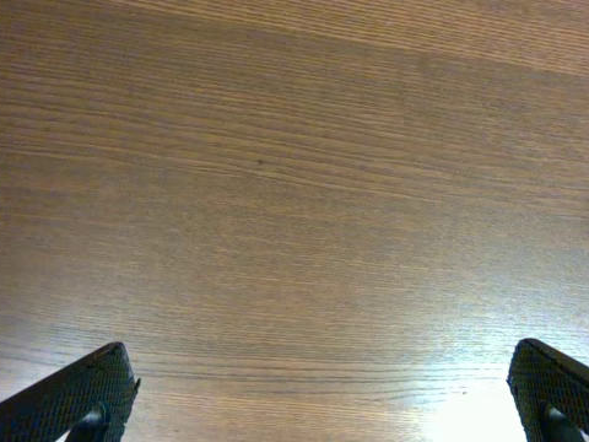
farther item, the surface at column 96, row 361 vs the surface at column 84, row 343 = surface at column 84, row 343
viewer distance to the surface at column 411, row 152 (cm) = 29.2
the surface at column 423, row 111 depth value (cm) = 28.7
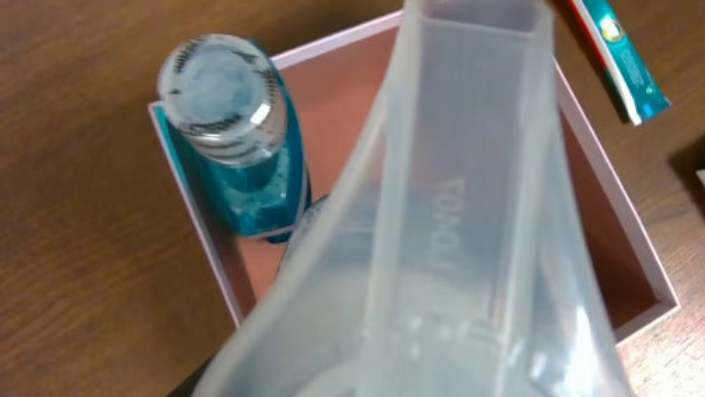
farther item, the surface at column 250, row 234 vs the surface at column 652, row 118 = surface at column 652, row 118
viewer distance to the surface at column 67, row 205 (cm) = 29.4
the surface at column 20, row 51 depth value (cm) = 30.7
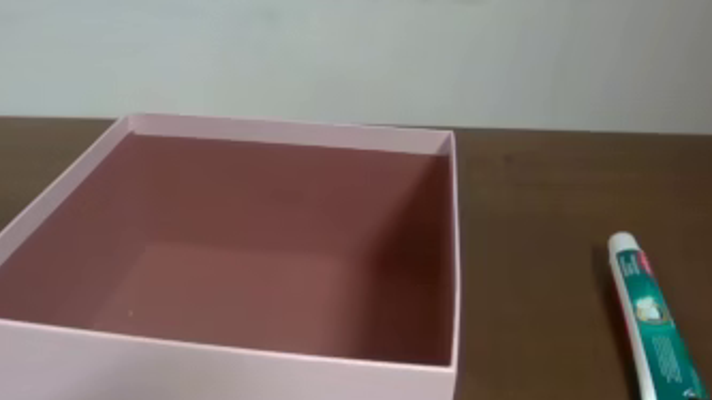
farther item, the surface at column 18, row 206 vs the surface at column 39, row 90 = surface at column 39, row 90
viewer distance to the surface at column 187, row 33 (cm) = 59.8
the surface at column 50, row 257 depth value (cm) = 32.6
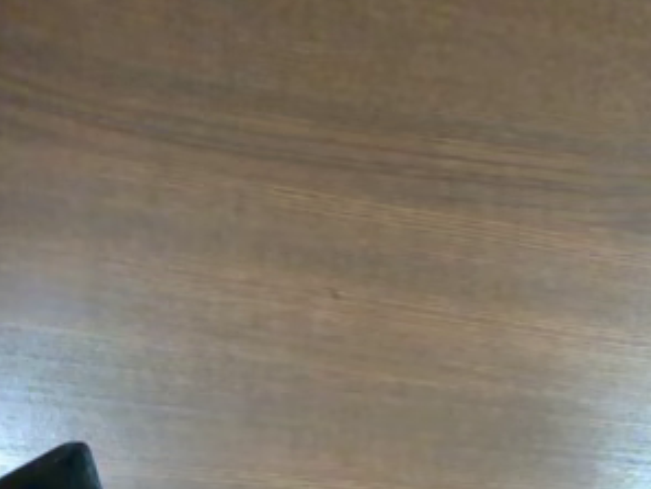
viewer distance to the surface at column 406, row 75 (cm) = 35.8
the surface at column 189, row 463 depth value (cm) = 41.1
